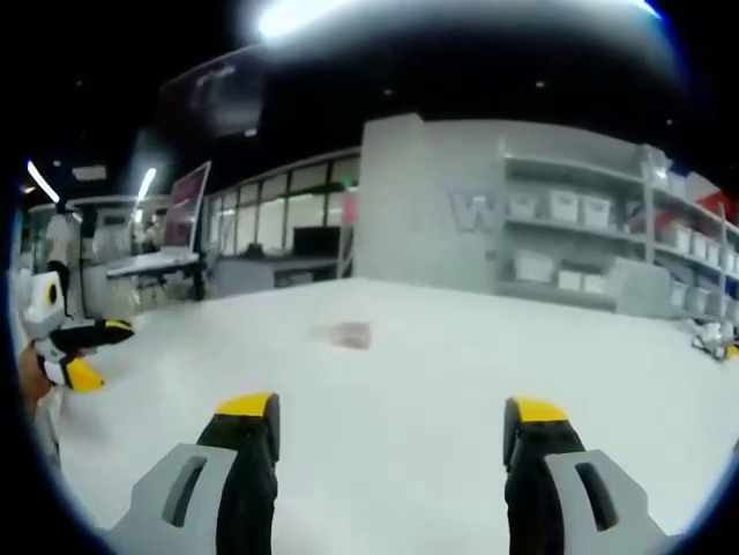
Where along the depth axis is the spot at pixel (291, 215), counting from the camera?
Approximately 4.0 m
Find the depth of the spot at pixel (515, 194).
Approximately 2.0 m
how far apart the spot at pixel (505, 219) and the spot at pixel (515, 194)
Approximately 0.3 m
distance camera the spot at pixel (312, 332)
Approximately 0.5 m
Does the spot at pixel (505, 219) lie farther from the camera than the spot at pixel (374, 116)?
No
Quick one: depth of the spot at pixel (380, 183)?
Approximately 2.9 m
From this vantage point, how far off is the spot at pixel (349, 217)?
Approximately 2.9 m
